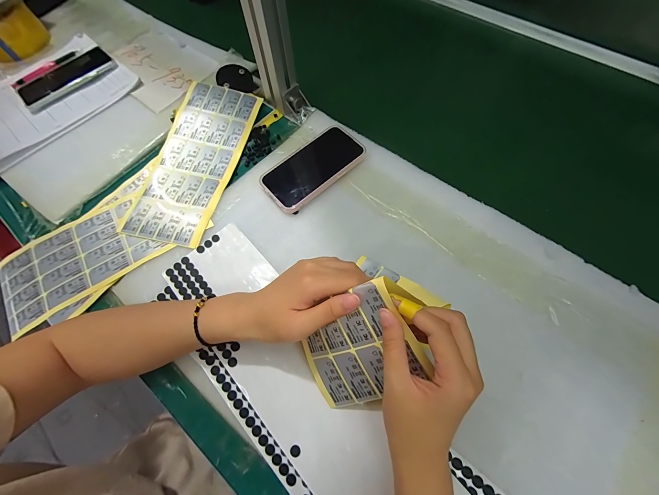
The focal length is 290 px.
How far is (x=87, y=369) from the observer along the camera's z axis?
0.276 metres

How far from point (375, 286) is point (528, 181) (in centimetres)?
93.9

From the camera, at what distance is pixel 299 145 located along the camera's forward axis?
0.431 m

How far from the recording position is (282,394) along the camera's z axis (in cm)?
30.3

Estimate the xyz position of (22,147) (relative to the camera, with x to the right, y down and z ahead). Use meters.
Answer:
(-0.481, -0.157, 0.451)

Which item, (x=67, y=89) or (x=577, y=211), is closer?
(x=67, y=89)

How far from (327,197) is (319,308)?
0.196 metres

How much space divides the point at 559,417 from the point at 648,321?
149 mm

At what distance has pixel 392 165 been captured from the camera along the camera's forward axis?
0.408 meters

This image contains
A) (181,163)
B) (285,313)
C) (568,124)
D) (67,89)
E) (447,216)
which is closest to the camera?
(285,313)

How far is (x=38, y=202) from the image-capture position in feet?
1.341

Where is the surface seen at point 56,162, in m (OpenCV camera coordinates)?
(-0.425, -0.132, 0.449)

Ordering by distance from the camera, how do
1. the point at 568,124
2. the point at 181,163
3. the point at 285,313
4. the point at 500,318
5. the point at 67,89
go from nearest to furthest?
the point at 285,313 → the point at 500,318 → the point at 181,163 → the point at 67,89 → the point at 568,124

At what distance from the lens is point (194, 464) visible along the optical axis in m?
0.387

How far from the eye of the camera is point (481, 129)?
89.1 cm

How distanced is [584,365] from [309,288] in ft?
1.007

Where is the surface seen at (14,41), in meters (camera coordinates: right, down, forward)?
(-0.607, -0.397, 0.555)

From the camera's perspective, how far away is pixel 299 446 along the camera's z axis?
285 millimetres

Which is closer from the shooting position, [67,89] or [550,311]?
[550,311]

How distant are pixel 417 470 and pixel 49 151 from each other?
64.8 centimetres

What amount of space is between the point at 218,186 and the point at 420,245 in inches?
11.53

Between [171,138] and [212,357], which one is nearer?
[212,357]

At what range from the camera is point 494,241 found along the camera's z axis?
0.362 m
